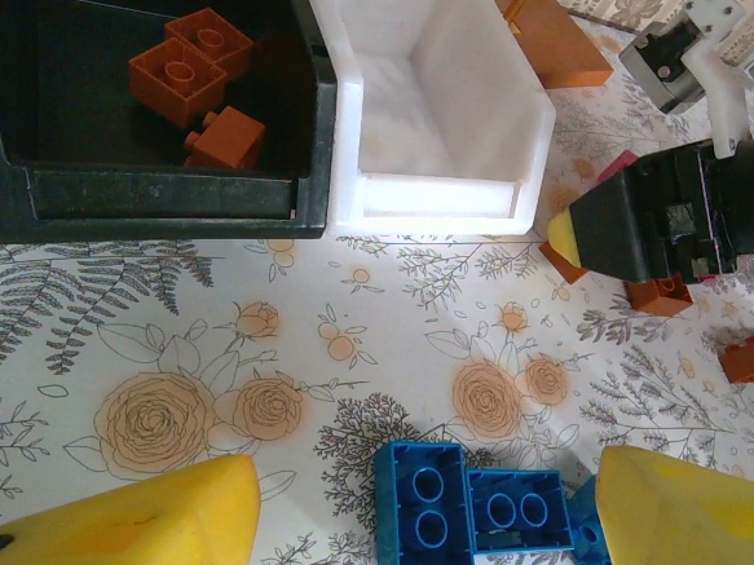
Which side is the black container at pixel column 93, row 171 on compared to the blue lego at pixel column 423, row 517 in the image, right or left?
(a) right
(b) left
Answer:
(b)
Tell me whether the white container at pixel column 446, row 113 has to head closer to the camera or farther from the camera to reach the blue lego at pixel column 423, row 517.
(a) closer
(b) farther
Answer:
(a)
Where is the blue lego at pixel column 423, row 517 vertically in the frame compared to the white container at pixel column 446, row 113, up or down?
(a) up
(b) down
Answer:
(b)
